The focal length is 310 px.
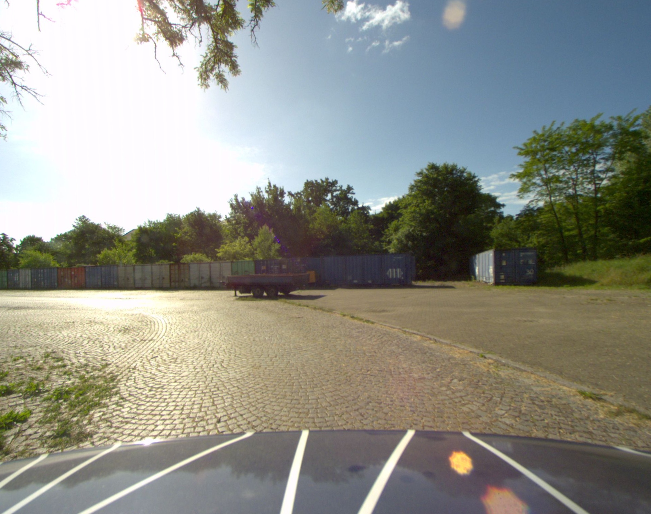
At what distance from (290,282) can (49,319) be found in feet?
36.3

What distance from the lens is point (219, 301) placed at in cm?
1841

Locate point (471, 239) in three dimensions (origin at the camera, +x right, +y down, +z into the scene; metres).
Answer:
(16.96, -2.00, 38.15)

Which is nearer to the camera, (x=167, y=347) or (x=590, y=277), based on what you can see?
(x=167, y=347)

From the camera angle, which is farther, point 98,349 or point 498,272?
point 498,272

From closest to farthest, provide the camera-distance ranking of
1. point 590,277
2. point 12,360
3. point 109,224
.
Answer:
1. point 12,360
2. point 590,277
3. point 109,224

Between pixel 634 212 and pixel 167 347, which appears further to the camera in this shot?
pixel 634 212

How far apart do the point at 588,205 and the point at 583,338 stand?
30.0 m

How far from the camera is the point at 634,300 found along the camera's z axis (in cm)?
1315

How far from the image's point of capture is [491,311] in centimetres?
1219

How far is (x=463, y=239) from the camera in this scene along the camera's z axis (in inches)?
1484

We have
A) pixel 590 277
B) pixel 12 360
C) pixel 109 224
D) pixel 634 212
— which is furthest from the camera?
pixel 109 224

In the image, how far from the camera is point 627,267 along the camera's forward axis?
19596 mm

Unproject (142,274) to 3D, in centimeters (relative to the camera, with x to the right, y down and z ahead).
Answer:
(-1934, 183, 3168)

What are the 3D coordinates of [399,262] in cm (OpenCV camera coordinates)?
(559, 45, 2447)

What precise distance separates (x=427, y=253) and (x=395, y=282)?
13.4 meters

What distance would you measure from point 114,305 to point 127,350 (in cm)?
1210

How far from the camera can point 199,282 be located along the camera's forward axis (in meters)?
29.5

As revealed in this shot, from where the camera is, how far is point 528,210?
34.4 meters

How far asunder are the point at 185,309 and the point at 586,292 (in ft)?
68.0

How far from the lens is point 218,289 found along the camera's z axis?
27.5 meters

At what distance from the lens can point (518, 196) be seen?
36.2m

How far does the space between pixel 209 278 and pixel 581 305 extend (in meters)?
26.4
